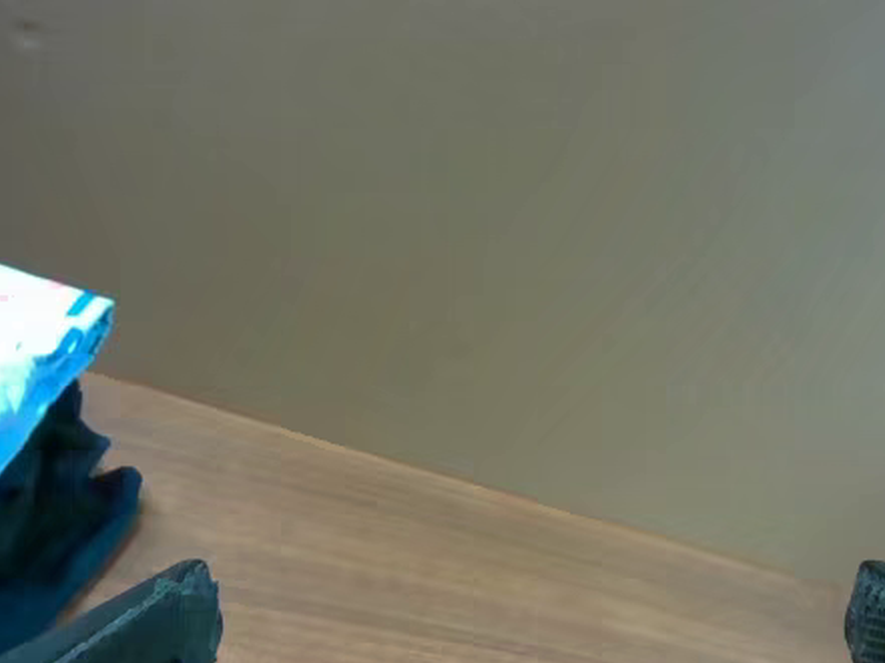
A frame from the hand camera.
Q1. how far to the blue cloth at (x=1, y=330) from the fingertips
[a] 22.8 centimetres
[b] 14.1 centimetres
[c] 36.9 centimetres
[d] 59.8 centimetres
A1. c

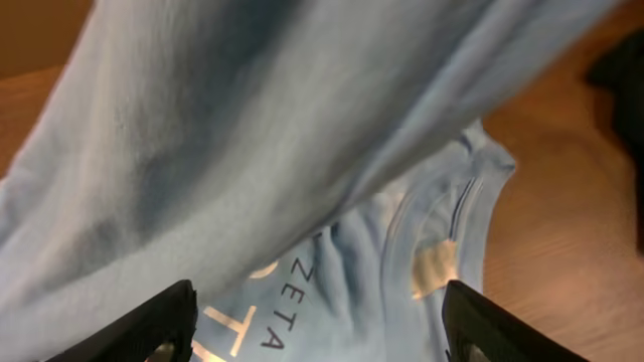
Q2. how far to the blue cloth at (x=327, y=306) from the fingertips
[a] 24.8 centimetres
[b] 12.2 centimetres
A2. b

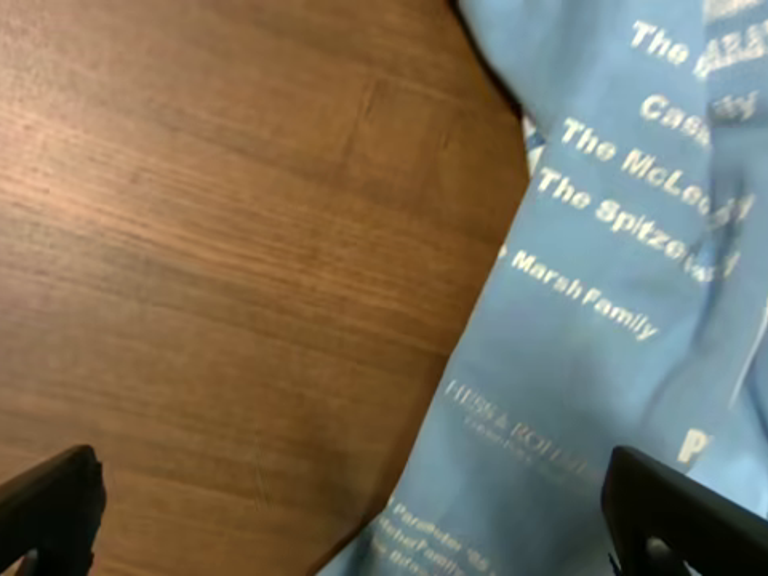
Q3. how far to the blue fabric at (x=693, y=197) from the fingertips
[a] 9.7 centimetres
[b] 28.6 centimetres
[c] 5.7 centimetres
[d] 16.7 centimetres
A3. d

